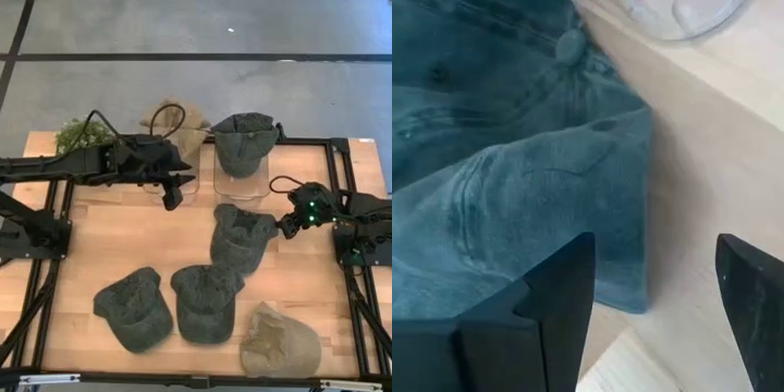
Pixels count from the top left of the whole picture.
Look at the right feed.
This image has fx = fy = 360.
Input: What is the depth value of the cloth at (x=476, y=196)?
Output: 12.5 cm
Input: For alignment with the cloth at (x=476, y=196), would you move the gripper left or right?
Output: Left
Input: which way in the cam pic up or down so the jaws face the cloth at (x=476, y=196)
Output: Up
